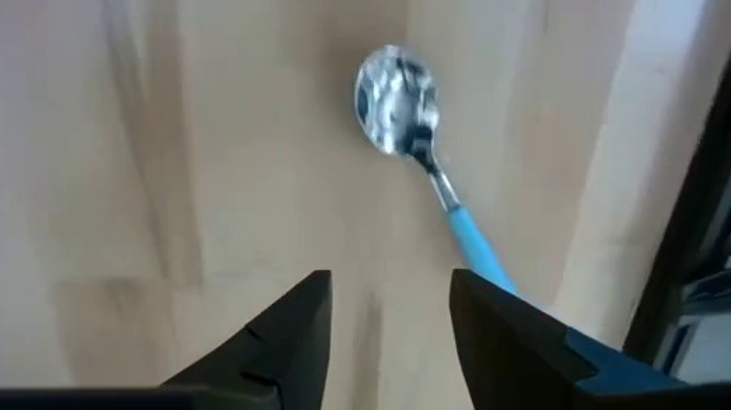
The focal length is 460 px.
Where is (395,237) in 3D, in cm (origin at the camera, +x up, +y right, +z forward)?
(-1.4, 1.3, 20.1)

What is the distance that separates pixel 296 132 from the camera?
0.172m

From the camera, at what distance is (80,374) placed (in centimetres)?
19.0

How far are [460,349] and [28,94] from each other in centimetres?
15.3

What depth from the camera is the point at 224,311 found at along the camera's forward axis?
19.5 centimetres

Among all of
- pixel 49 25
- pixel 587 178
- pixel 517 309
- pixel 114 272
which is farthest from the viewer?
pixel 587 178

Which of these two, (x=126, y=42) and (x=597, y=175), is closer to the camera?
(x=126, y=42)

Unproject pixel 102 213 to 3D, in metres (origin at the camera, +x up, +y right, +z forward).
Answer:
(-0.003, -0.097, 0.166)

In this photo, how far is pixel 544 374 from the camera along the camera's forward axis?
0.067 m

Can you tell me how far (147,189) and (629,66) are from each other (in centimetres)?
20.1

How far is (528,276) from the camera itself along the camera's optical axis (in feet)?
0.749

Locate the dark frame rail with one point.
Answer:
(712,178)

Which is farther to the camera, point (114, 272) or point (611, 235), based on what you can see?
point (611, 235)

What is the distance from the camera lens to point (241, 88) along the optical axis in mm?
161

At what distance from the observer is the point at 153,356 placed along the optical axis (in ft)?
0.641

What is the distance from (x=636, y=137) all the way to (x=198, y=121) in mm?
189

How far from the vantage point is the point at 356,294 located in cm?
20.8

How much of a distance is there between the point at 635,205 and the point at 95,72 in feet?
0.781
